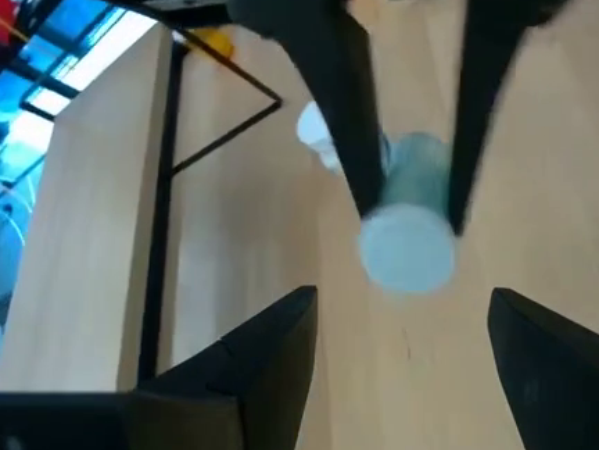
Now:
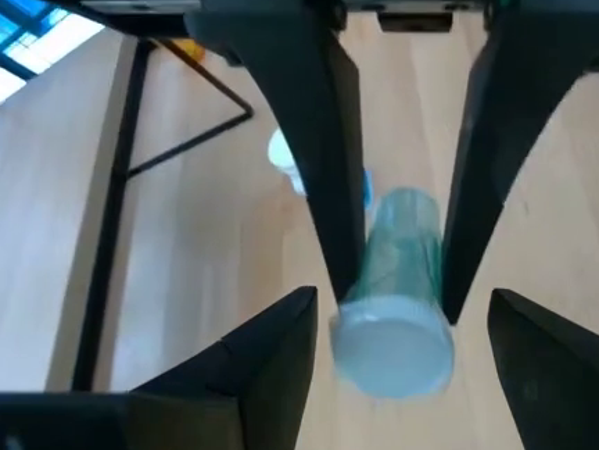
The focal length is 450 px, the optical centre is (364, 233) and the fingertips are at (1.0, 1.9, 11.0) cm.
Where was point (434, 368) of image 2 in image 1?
[442, 263]
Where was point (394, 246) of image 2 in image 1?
[409, 173]
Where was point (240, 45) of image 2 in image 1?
[270, 20]
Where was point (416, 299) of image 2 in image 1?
[426, 208]
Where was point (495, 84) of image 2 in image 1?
[473, 20]
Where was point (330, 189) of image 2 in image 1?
[353, 132]
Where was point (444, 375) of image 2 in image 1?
[450, 270]
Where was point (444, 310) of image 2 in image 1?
[449, 219]
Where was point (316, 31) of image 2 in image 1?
[328, 3]
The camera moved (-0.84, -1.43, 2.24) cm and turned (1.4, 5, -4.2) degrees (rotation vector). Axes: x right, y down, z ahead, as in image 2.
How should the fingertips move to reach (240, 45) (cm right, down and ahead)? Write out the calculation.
Same point in image 1: (270, 20)
Lens distortion: too large to triangulate
Estimated depth ≈ 9.3 cm
Right of the camera = (x − centre x) × depth / focal length = (240 − 364) × 9.3 / 450 = -2.6 cm
Down from the camera = (y − centre y) × depth / focal length = (45 − 233) × 9.3 / 450 = -3.9 cm
From the fingertips = (right, down, depth) − fingertips = (-2.6, -3.9, 9.3) − (1.0, 1.9, 11.0) = (-3.6, -5.8, -1.7) cm
Between the fingers? no
